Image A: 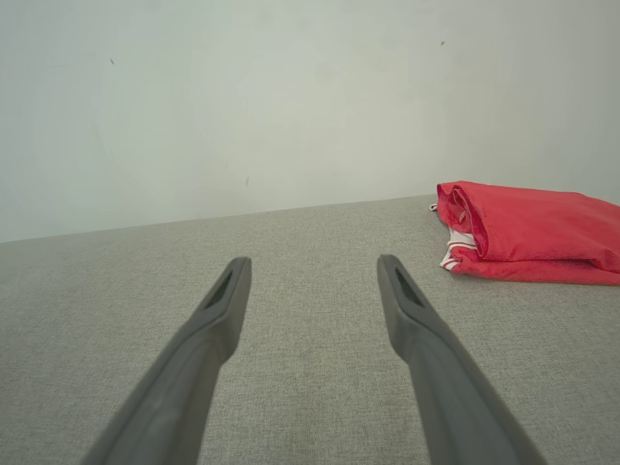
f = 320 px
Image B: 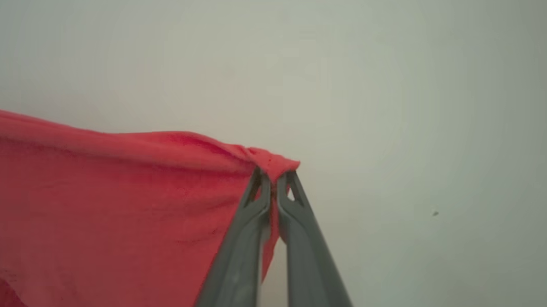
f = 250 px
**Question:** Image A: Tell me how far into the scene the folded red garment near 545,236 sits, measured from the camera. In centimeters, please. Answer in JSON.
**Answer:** {"answer_cm": 26.4}

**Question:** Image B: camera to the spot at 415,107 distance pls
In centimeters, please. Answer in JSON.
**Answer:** {"answer_cm": 24.7}

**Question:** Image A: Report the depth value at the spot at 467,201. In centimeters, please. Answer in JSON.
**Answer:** {"answer_cm": 31.7}

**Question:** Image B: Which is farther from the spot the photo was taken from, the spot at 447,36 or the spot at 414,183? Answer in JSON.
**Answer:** {"answer": "spot at 414,183"}

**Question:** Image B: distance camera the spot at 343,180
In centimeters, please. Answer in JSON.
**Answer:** {"answer_cm": 27.6}

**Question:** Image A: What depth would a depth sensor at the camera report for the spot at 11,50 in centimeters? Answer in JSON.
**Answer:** {"answer_cm": 58.0}

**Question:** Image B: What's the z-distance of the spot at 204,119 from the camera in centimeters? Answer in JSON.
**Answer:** {"answer_cm": 27.7}

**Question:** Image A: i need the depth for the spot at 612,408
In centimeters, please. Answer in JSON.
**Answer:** {"answer_cm": 16.2}

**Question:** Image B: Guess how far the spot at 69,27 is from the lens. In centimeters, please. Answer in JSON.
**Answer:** {"answer_cm": 27.0}

